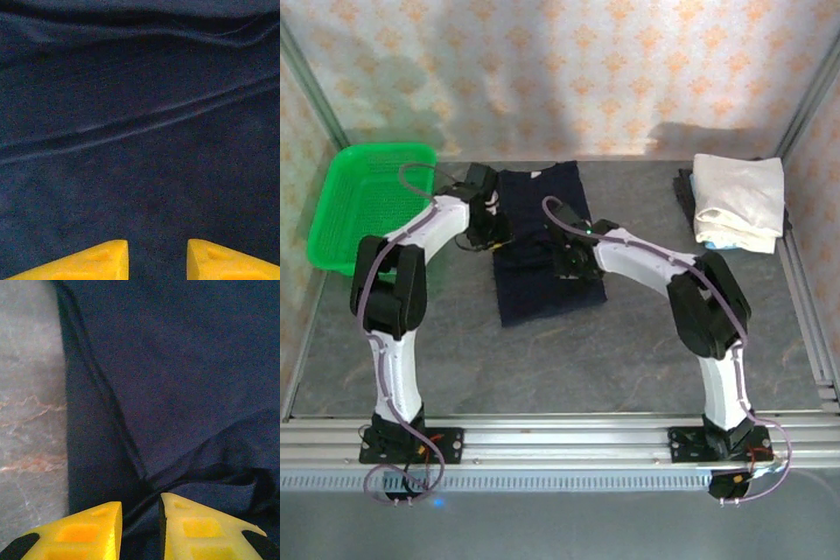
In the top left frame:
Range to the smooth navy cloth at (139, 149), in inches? 5.0 inches
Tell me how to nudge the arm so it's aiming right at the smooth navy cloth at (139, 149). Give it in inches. left by 0.3 inches, then up by 0.5 inches
